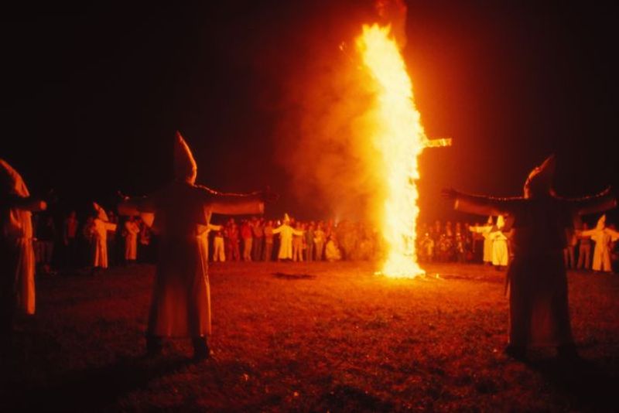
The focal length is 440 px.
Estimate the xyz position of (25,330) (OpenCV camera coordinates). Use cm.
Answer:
(-441, 193, 684)

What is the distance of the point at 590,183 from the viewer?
119 feet

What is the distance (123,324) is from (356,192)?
85.3ft

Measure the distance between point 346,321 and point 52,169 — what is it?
78.9 feet

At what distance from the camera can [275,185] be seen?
35.5 metres

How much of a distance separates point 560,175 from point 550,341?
37.8m

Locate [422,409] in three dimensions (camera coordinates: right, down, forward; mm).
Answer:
(1089, 1952, 4227)

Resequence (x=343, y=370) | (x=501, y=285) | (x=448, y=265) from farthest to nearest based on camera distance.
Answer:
(x=448, y=265) → (x=501, y=285) → (x=343, y=370)

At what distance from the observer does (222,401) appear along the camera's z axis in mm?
4359

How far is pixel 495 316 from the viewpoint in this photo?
8.20 m

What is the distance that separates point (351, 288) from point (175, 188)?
6.88 meters

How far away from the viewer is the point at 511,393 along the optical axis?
461 centimetres

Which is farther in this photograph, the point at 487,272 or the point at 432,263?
the point at 432,263

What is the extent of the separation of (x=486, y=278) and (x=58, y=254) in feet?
51.4

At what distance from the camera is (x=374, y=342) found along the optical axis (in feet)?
21.1

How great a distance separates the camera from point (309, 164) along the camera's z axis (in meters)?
29.8

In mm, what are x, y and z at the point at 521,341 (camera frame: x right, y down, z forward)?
(2761, 1755, 5719)

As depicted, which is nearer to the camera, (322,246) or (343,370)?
(343,370)

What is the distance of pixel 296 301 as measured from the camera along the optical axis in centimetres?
959

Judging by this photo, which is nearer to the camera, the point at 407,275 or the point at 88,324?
the point at 88,324

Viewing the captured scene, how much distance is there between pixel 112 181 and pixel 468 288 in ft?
79.1

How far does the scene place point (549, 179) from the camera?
6.04 meters

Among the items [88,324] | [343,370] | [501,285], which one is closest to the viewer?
[343,370]
